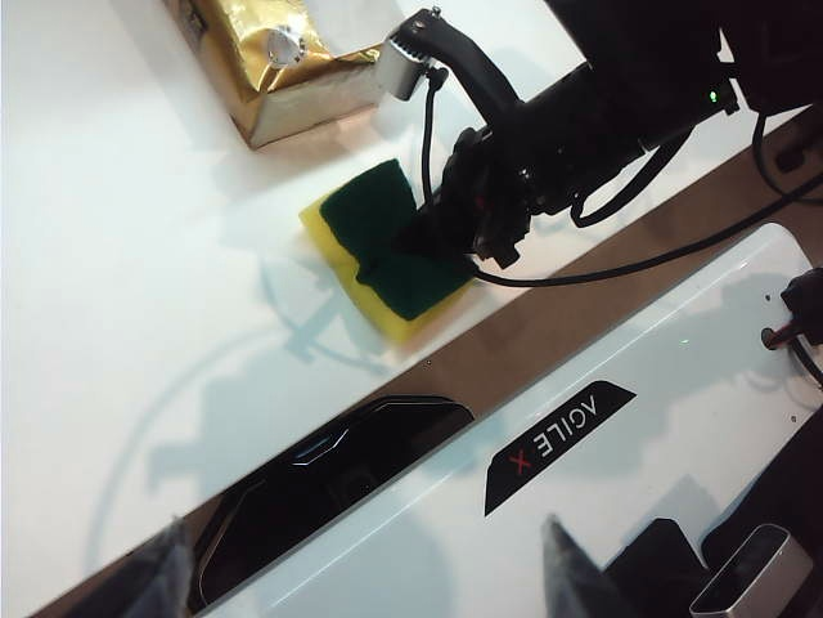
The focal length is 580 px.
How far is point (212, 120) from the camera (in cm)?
35.5
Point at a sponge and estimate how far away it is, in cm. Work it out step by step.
Position in the image: (401, 290)
Edge pixels: (345, 186), (430, 319)
Size in pixels = √((430 − 345)² + (319 − 186)²) = 158 px
True size ≈ 10.1 cm
Depth = focal length × true size ÷ size in pixels = 580 × 10.1 ÷ 158 = 37.1 cm
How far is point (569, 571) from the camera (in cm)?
8.7
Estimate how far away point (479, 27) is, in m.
0.452
